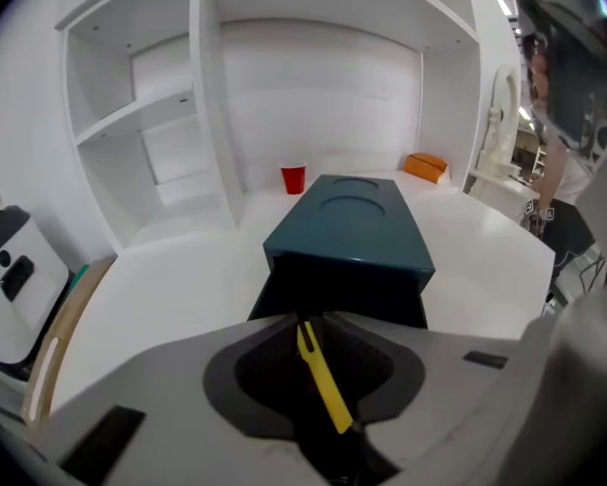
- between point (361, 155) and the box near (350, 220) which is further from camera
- Point (361, 155).
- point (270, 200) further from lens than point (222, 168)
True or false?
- True.
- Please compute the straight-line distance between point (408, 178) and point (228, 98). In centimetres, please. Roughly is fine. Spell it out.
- Fifty-seven centimetres.
